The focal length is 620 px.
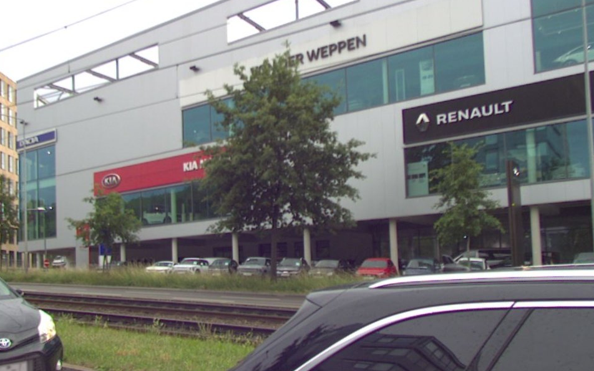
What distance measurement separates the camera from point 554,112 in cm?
3349

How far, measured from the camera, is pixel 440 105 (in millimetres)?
36627

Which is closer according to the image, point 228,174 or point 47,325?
point 47,325

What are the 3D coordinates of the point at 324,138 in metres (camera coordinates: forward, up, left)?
(29.70, 2.12, -1.22)

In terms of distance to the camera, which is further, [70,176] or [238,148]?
[70,176]

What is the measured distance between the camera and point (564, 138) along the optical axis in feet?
110

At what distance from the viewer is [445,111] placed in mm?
36456

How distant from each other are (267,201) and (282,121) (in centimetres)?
403

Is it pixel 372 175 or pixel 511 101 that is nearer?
pixel 511 101

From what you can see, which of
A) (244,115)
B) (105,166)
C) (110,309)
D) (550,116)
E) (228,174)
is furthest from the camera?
(105,166)

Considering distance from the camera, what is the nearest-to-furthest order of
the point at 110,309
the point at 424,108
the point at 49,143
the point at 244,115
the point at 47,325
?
the point at 47,325, the point at 110,309, the point at 244,115, the point at 424,108, the point at 49,143

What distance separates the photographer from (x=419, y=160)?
151ft

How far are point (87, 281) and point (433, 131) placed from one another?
2209cm

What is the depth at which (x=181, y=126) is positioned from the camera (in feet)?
157

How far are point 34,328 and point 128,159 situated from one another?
46431mm

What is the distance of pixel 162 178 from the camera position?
157ft

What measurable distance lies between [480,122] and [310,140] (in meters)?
10.3

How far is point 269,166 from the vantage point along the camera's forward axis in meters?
28.1

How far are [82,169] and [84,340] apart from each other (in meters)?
47.5

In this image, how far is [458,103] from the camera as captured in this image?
36.2 meters

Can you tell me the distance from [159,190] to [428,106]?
21883mm

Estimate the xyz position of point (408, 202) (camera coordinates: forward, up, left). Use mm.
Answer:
(37210, -1016, -6393)

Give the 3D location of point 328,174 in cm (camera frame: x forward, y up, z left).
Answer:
(2884, 44, -135)
